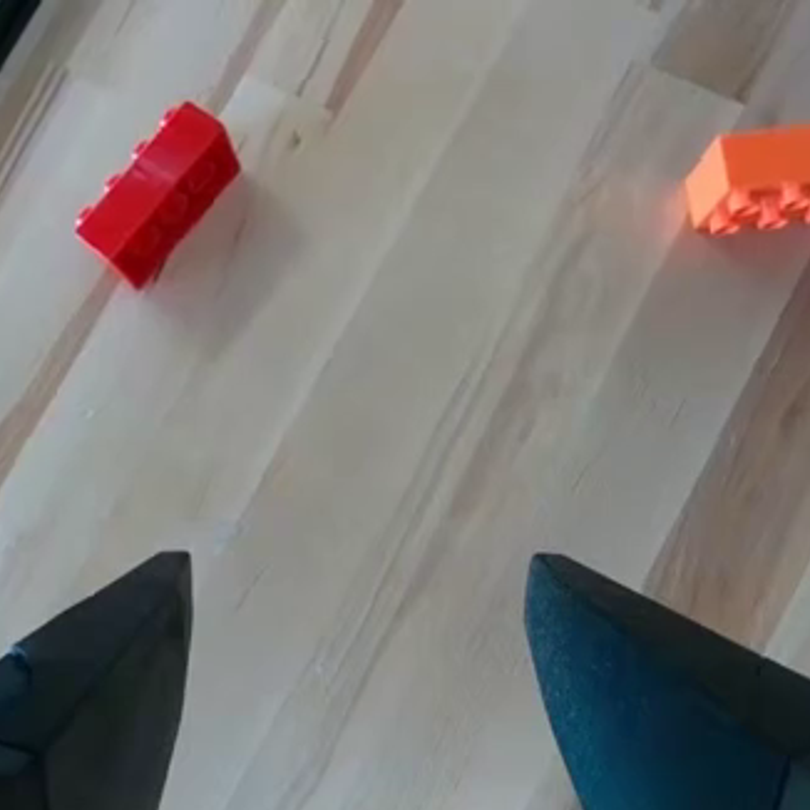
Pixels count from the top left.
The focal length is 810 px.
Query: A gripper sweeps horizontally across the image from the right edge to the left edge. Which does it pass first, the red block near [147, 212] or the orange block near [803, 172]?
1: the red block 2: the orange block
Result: 2
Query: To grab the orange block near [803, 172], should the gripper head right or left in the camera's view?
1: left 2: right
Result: 2
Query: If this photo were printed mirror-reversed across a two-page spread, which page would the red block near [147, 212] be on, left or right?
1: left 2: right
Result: 2
